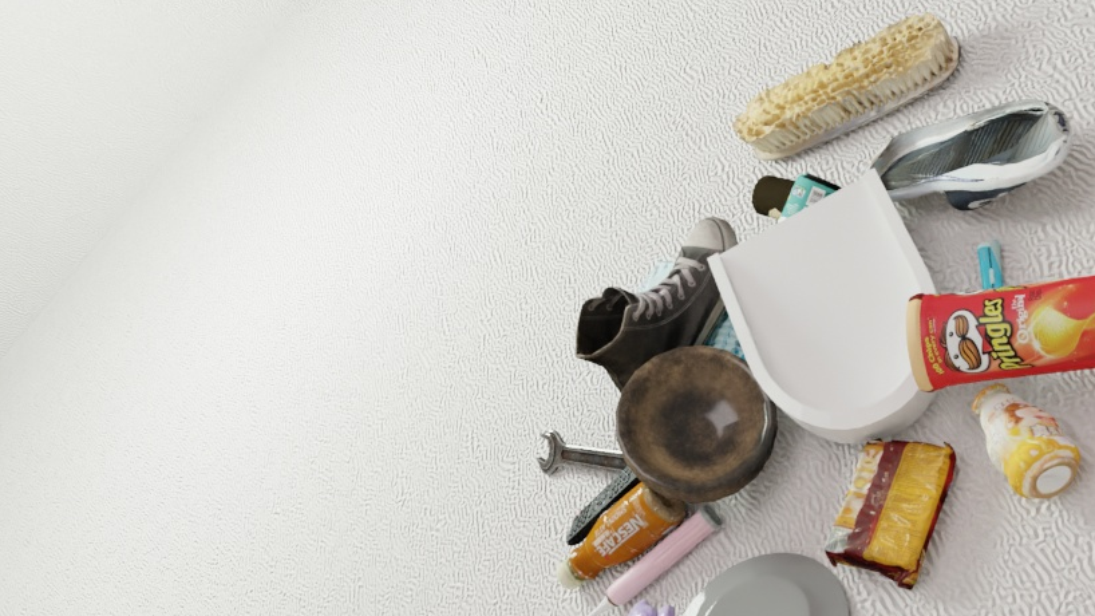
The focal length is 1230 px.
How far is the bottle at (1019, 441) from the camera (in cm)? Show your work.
Edge pixels: (981, 389), (1064, 489)
True span across the view ≈ 11.0 cm
Apparent span = √((1064 - 981)² + (489 - 389)²) = 130 px
Depth = focal length × true span / apparent span = 1230 × 11.0 / 130 = 104.1 cm
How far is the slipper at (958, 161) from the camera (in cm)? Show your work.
Edge pixels: (880, 180), (1070, 127)
True span across the view ≈ 19.5 cm
Apparent span = √((1070 - 880)² + (180 - 127)²) = 197 px
Depth = focal length × true span / apparent span = 1230 × 19.5 / 197 = 121.8 cm
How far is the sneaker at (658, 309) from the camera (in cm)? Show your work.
Edge pixels: (576, 354), (737, 241)
True span across the view ≈ 21.2 cm
Apparent span = √((737 - 576)² + (354 - 241)²) = 197 px
Depth = focal length × true span / apparent span = 1230 × 21.2 / 197 = 132.4 cm
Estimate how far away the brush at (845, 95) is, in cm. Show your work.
Edge pixels: (746, 143), (952, 36)
True span across the view ≈ 26.1 cm
Apparent span = √((952 - 746)² + (143 - 36)²) = 232 px
Depth = focal length × true span / apparent span = 1230 × 26.1 / 232 = 138.4 cm
